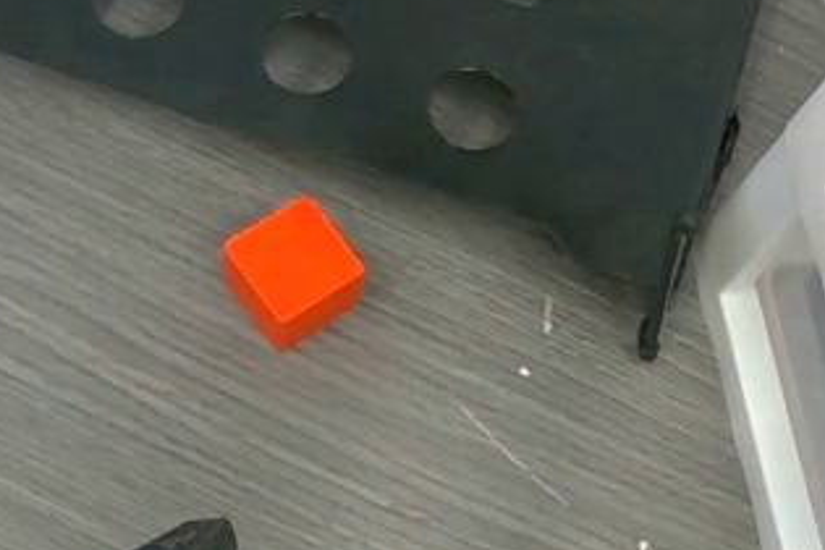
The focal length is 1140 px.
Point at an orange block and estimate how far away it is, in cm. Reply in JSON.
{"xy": [294, 268], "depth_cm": 27.0}
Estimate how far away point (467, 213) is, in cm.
30.8
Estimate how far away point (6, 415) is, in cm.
26.8
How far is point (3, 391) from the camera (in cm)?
27.0
